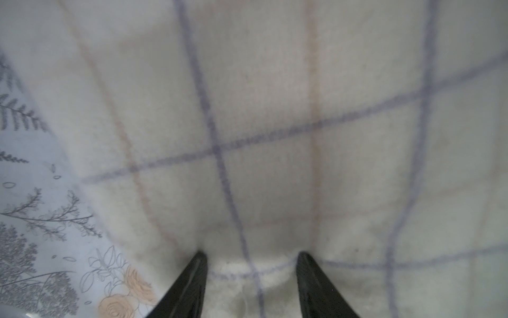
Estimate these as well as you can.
Which vertical adjustment, up or down in the camera picture, aims the jaws straight at the cream checked cloth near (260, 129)?
up
If I'm looking through this camera, how far away is the cream checked cloth? A rough figure will do.
6 centimeters
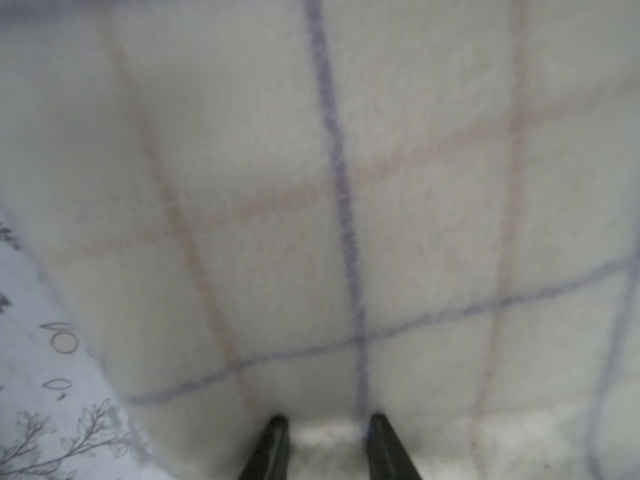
Which vertical adjustment, up or down in the camera picture, aims the jaws straight at the cream checked cloth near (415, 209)?
up
If I'm looking through this camera, how far away is the cream checked cloth? A rough figure will do.
7 centimeters
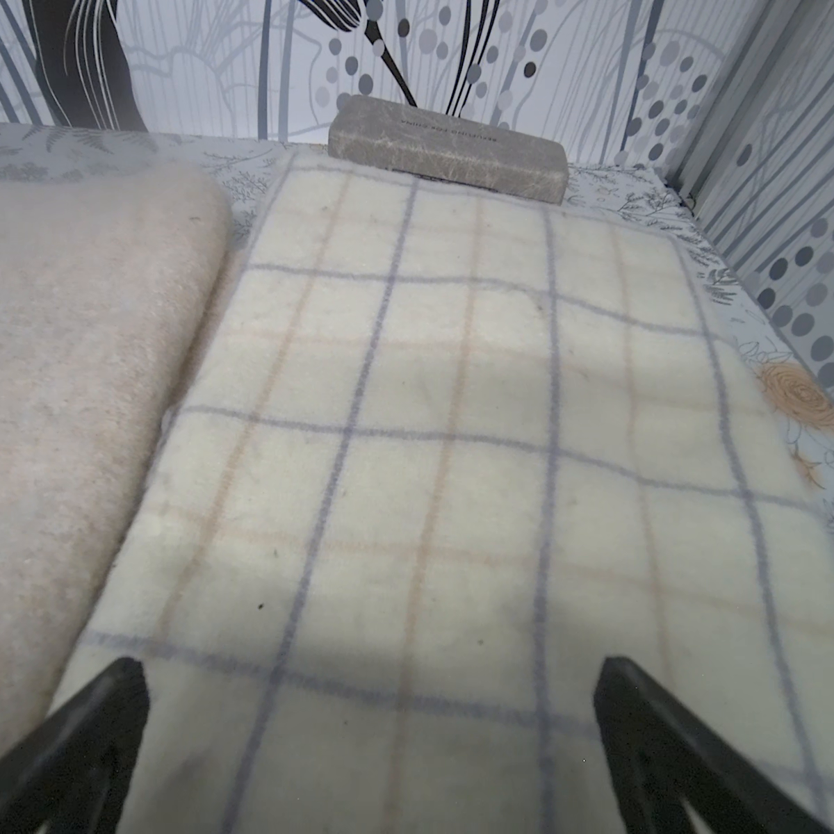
If I'm looking through this camera, how far away is the cream checked cloth near (477, 488)? A rough figure will do.
14 centimeters
